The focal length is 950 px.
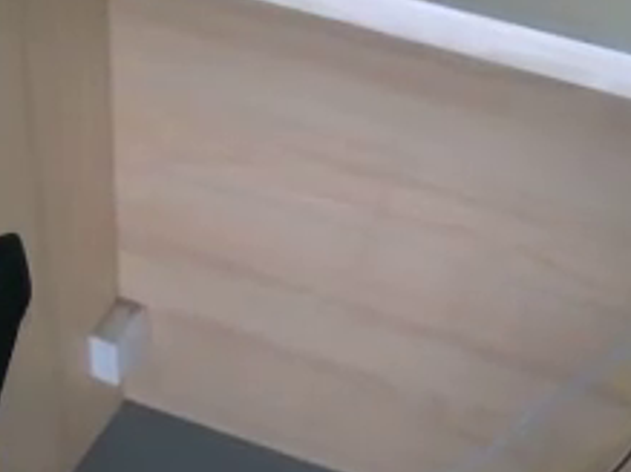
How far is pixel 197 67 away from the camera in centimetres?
98.4

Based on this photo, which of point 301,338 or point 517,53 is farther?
point 301,338

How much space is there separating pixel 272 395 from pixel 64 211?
40.9cm

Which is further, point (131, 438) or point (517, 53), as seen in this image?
point (131, 438)

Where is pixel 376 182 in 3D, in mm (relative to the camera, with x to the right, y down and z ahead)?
(65, -54, 1010)

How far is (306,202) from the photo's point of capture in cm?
105.2

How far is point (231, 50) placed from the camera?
0.96 m

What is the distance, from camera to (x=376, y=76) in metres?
0.93

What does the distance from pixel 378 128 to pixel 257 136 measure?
0.13 metres

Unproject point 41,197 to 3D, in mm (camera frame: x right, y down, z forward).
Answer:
(-275, -37, 964)

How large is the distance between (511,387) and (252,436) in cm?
39.8

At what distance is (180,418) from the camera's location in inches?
53.53

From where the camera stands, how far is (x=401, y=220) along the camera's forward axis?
1030 mm

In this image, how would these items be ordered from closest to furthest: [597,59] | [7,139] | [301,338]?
1. [597,59]
2. [7,139]
3. [301,338]

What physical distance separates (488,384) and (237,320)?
0.32 meters

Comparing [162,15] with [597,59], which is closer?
[597,59]

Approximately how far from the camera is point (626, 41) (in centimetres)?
36.7

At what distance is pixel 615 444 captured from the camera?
113.4cm

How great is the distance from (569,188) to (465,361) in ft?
0.92

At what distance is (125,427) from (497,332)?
570mm

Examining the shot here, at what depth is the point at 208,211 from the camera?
43.20 inches

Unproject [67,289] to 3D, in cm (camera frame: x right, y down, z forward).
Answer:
(-28.0, 6.3, 107.9)

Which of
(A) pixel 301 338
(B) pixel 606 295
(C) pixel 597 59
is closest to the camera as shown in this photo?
(C) pixel 597 59
